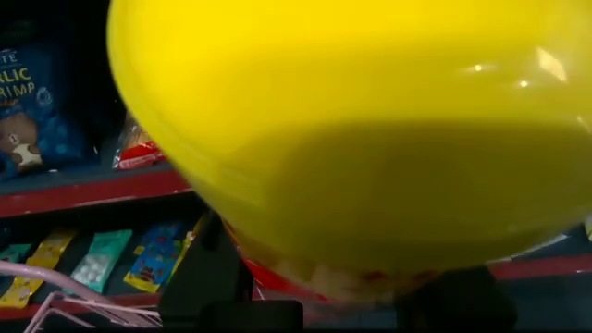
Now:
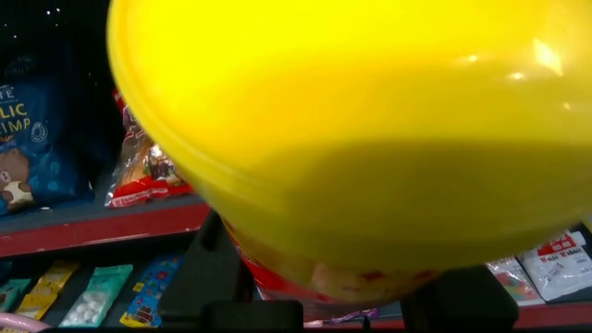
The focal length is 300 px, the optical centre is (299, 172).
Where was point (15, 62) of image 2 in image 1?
[16, 26]
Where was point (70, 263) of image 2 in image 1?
[70, 229]
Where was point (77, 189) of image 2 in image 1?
[83, 152]
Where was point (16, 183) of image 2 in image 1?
[25, 146]
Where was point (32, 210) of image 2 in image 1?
[40, 172]
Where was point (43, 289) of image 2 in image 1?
[44, 253]
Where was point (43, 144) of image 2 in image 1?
[49, 109]
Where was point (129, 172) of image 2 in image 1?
[136, 136]
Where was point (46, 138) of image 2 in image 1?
[52, 103]
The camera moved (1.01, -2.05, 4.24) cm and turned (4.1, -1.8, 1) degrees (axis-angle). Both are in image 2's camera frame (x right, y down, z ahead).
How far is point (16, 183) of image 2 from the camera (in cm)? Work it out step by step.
Match in image 1: (25, 146)
Lens distortion: small
Corrected for the turn = (25, 146) rotated by (-4.1, 1.8, -1) degrees = (42, 173)
Parallax in x = 42 − 16 = 26 px
Pixels from centre = 42 − 299 = -257 px
Depth = (focal length × move right − pixels from centre × move ahead) ÷ parallax = (300 × 1.01 − (-257) × 4.24) ÷ 26 = (303 − (-1089.68)) ÷ 26 = 1392.68 ÷ 26 = 53.6 cm
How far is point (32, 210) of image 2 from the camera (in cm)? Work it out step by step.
Match in image 1: (40, 172)
Lens distortion: small
Corrected for the turn = (40, 172) rotated by (-4.1, 1.8, -1) degrees = (55, 198)
Parallax in x = 55 − 32 = 23 px
Pixels from centre = 55 − 299 = -244 px
Depth = (focal length × move right − pixels from centre × move ahead) ÷ parallax = (300 × 1.01 − (-244) × 4.24) ÷ 23 = (303 − (-1034.56)) ÷ 23 = 1337.56 ÷ 23 = 58.2 cm
